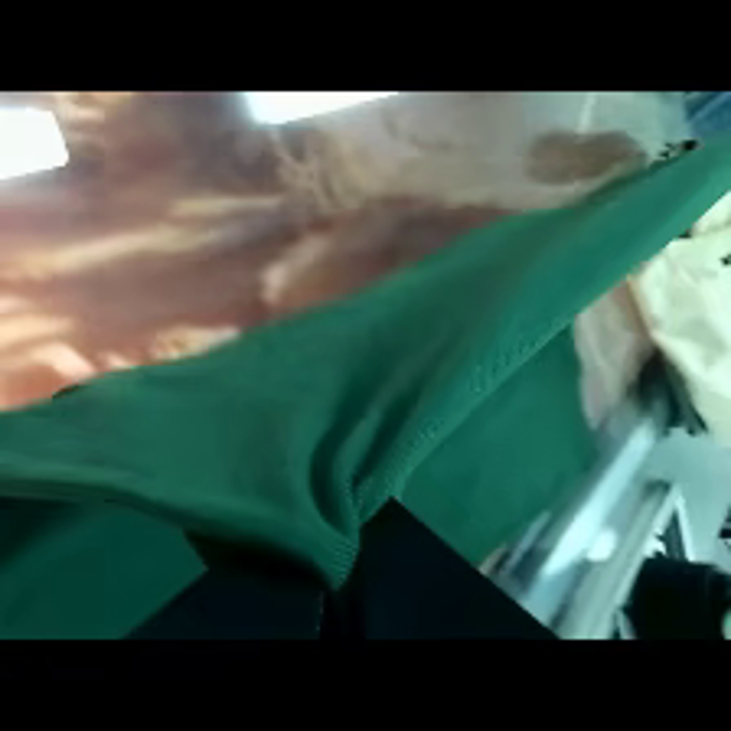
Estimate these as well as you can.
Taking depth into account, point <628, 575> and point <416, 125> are 0.513 meters apart.
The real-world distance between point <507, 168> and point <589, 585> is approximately 0.415 meters.
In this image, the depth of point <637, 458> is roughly 0.901 meters.
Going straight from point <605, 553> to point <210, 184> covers 0.590 meters.
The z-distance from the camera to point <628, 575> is 0.814 meters.
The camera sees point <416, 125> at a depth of 0.599 meters.
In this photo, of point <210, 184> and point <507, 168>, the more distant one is point <507, 168>.
